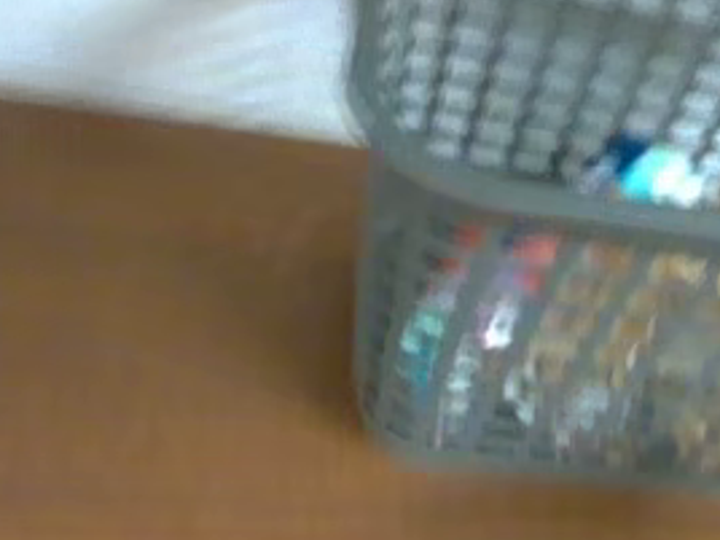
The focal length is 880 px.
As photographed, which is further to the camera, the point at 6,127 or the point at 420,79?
the point at 6,127

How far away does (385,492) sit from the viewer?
55.9 cm

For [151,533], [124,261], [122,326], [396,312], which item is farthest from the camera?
[124,261]

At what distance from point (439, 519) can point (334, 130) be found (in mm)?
394

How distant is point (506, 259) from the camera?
39.5 centimetres

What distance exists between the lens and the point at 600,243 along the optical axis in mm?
372

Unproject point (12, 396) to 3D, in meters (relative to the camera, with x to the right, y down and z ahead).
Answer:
(-0.220, 0.082, 0.569)

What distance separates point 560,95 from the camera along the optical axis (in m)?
0.65

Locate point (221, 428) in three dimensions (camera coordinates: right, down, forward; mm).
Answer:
(-89, 105, 575)

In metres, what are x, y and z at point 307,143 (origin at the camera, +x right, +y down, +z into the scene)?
(-0.044, -0.111, 0.801)

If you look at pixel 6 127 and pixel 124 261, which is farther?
pixel 6 127

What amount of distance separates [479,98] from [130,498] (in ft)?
1.21

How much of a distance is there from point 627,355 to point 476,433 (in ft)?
0.39

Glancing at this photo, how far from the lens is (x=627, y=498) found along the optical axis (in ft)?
1.92

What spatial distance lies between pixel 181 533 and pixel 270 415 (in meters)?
0.10

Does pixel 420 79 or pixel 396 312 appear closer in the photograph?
pixel 396 312

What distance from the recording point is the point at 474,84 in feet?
2.10

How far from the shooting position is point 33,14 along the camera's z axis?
0.74 m

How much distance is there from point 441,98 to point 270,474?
296mm

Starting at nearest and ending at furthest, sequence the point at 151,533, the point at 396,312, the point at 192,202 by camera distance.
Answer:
the point at 396,312 < the point at 151,533 < the point at 192,202

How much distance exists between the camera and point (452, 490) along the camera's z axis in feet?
1.87

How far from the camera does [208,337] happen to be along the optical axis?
0.63 metres

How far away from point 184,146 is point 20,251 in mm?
175
